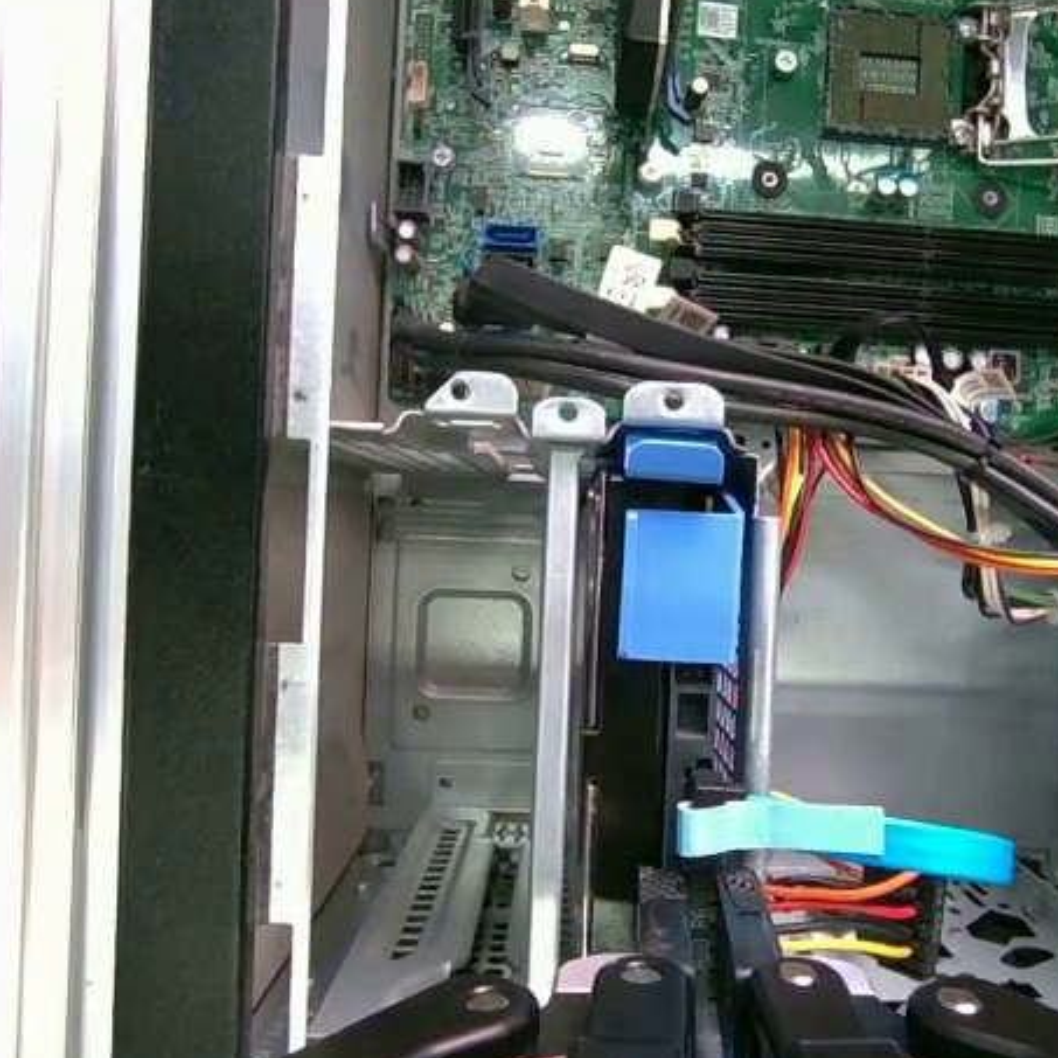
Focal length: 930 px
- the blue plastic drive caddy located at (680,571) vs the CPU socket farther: The CPU socket
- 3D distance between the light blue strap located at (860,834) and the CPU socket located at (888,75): 255 millimeters
